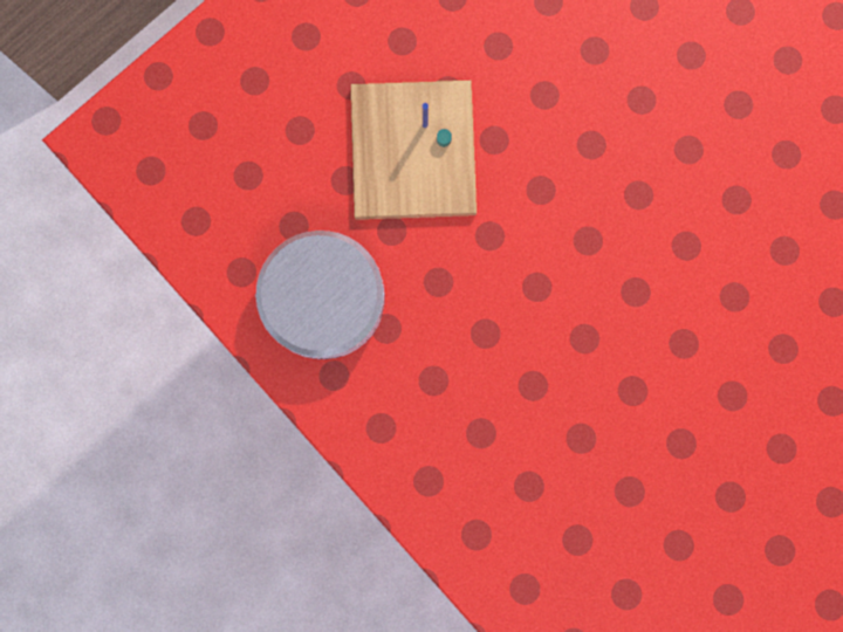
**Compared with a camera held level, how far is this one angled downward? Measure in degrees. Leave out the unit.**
84

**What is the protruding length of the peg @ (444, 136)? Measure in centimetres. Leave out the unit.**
0.9

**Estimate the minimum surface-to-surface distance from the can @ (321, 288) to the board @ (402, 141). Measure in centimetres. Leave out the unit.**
1.8

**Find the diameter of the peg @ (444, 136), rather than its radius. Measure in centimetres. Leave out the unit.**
1.1

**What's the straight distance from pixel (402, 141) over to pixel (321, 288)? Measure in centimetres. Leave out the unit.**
12.2

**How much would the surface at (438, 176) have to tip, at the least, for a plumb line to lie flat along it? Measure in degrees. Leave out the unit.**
90

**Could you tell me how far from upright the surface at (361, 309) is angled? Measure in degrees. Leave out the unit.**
90

